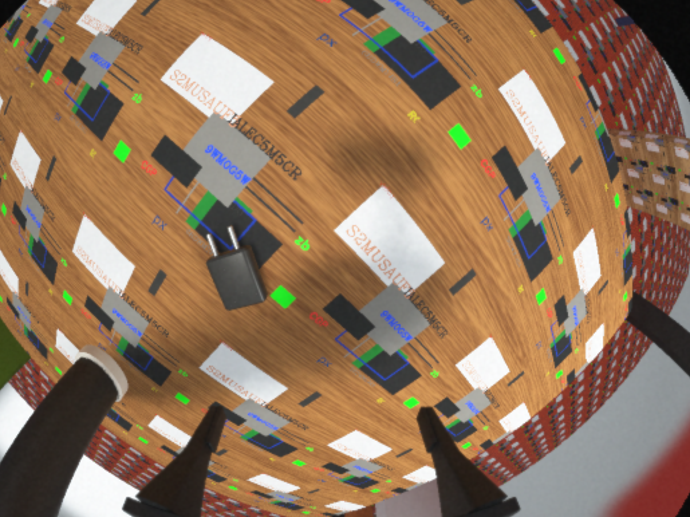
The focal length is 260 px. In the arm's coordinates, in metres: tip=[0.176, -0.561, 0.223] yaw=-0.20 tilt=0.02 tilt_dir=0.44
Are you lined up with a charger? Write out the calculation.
Charger: pixel (236, 275)
Where the gripper would land: (319, 287)
Error right in the image ~ -0.064 m
Error up in the image ~ 0.018 m
Image right, in the arm's axes = (cos(yaw), sin(yaw)) = (cos(-0.20), sin(-0.20)) = (0.980, -0.199)
Image up, in the arm's axes = (-sin(yaw), cos(yaw)) = (0.199, 0.980)
Move = error right * image right + error up * image up = -0.064 * (0.980, -0.199) + 0.018 * (0.199, 0.980) = (-0.059, 0.030) m
New position = tip + move = (0.176, -0.561) + (-0.059, 0.030) = (0.117, -0.531) m
Distance to move = sqrt((-0.059)**2 + 0.030**2) = 0.066 m
Lined up (within 0.02 m)? 0.066 >= 0.02, so no
